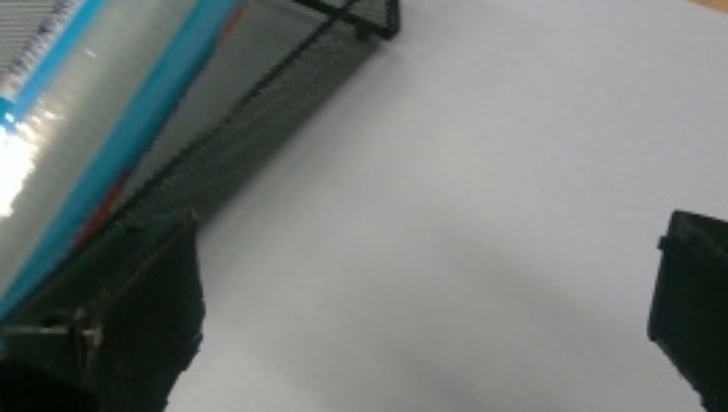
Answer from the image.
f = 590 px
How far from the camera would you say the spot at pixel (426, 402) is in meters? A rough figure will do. 0.24 meters.
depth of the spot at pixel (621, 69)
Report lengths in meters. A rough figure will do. 0.33 meters.
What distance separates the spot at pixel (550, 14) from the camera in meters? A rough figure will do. 0.36 meters.
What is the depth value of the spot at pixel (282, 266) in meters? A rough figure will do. 0.28 meters.
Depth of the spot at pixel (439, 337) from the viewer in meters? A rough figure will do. 0.25 meters.
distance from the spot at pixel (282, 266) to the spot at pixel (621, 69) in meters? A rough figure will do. 0.22 meters.
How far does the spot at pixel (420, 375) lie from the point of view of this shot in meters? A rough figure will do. 0.25 meters.
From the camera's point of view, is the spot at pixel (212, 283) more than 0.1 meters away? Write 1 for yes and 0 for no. 1
